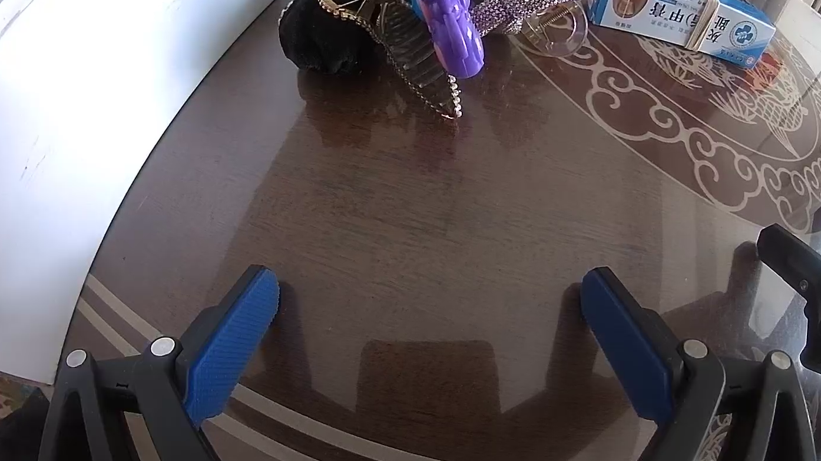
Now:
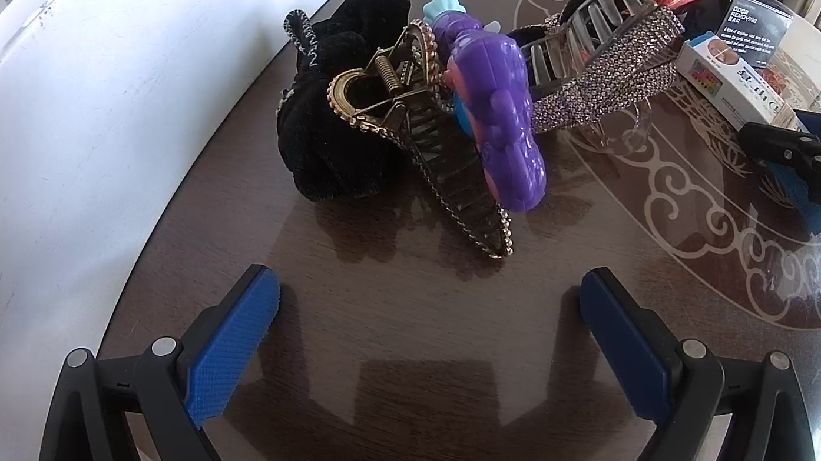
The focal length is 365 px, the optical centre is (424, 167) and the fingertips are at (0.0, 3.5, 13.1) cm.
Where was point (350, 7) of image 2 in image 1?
out of view
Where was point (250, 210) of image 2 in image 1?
[250, 101]
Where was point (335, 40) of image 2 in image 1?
out of view
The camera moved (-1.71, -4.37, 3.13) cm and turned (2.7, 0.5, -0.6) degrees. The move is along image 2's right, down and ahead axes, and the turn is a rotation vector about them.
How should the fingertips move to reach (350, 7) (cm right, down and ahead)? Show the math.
In image 1: out of view, so can't triangulate
Depth by eye ~ 13.9 cm
Right of the camera ~ -3.1 cm
Down from the camera ~ -6.7 cm
From the fingertips = (right, down, depth) - fingertips = (-3.1, -6.7, 13.9) - (0.0, 3.5, 13.1) = (-3.1, -10.2, 0.8) cm
Would closing now pinch that exact spot? no
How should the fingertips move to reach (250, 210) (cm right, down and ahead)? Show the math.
In image 1: (250, 101)
Lens distortion: too large to triangulate
Depth by eye ~ 13.6 cm
Right of the camera ~ -7.1 cm
Down from the camera ~ 1.8 cm
From the fingertips = (right, down, depth) - fingertips = (-7.1, 1.8, 13.6) - (0.0, 3.5, 13.1) = (-7.1, -1.7, 0.5) cm
Would closing now pinch that exact spot? no
